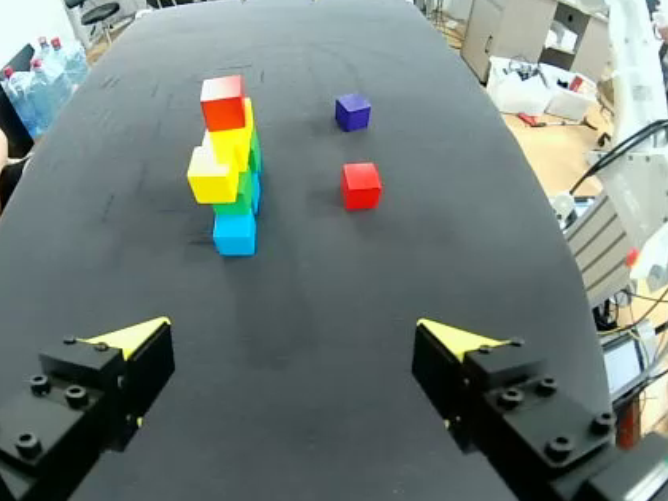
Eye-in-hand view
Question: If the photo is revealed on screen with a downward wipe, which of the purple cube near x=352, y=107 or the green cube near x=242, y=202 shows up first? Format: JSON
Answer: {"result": "the purple cube"}

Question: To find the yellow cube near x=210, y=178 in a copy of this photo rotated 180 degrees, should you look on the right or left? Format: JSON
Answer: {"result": "right"}

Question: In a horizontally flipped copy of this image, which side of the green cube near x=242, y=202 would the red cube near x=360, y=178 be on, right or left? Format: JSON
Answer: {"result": "left"}

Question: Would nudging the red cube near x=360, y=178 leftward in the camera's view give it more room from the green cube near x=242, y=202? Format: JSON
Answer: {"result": "no"}

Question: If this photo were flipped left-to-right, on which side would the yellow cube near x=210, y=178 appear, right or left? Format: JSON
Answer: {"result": "right"}

